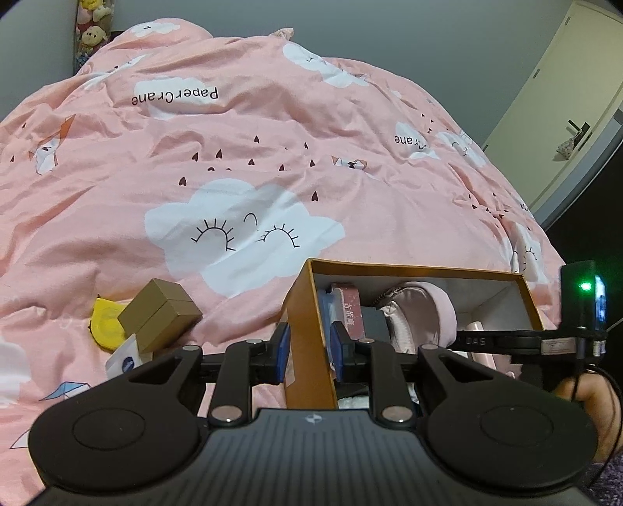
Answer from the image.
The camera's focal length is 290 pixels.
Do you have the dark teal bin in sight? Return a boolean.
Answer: false
The spot at pixel (76, 303) and the pink cloud-print duvet at (272, 164): distance, in centimeters?
Answer: Approximately 35.1 cm.
At which pixel can you see an orange-rimmed cardboard box, and how far away, in centimeters?
Answer: (307, 323), 20.8 cm
Tell me if the spot at pixel (446, 318) is nearer to the camera than 52 cm. Return a boolean.
Answer: true
At which pixel can you see the small brown box, and how far away, in centimeters?
Answer: (159, 315), 23.0 cm
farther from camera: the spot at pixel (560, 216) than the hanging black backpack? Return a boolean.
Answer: I can't find the hanging black backpack in this picture.
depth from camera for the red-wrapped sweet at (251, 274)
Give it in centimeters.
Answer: There isn't a red-wrapped sweet in this view.
Estimate the camera's range to the spot at pixel (143, 49). Give it in centimeters.
Answer: It's 55.7 cm away.
